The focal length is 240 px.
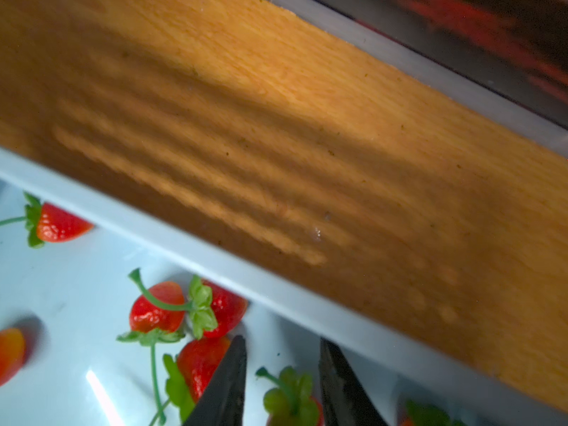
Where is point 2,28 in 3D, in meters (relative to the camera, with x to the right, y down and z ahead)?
(-0.196, -0.119, 0.156)

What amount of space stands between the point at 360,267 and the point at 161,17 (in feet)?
0.654

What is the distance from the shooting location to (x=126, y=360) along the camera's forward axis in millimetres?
113

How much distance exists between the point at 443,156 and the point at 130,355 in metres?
0.194

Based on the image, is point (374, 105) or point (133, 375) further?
point (374, 105)

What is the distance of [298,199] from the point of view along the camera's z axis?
0.134m

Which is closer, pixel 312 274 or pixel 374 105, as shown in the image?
pixel 312 274

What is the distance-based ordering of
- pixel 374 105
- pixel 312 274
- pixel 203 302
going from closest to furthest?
1. pixel 203 302
2. pixel 312 274
3. pixel 374 105

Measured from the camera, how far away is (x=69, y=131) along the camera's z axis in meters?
0.141

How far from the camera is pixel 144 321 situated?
0.340 feet

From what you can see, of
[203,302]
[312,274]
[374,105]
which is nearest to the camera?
[203,302]

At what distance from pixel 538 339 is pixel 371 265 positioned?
83mm

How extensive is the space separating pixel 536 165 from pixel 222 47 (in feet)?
0.653

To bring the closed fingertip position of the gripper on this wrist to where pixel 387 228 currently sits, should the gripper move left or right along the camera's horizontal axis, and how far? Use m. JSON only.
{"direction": "right", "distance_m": 0.059}

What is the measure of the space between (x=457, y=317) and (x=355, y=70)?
142mm

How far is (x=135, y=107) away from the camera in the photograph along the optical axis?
14.5 centimetres

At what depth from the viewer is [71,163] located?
0.136 metres

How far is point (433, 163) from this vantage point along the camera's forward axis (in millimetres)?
140

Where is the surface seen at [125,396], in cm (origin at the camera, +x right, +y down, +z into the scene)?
(-7.5, 8.1, 10.9)

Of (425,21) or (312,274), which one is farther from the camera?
(425,21)

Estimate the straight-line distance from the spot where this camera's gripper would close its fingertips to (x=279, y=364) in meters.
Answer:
0.025

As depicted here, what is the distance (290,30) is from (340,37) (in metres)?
0.034

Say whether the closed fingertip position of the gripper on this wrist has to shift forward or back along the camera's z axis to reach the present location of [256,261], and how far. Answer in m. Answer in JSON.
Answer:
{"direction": "forward", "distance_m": 0.029}

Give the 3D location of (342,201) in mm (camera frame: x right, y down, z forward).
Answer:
(32, -6, 134)

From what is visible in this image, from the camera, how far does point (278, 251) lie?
12.7 centimetres

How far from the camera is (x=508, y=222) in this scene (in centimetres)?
13.3

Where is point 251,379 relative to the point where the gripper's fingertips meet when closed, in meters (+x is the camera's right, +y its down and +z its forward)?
(-0.012, 0.023, 0.017)
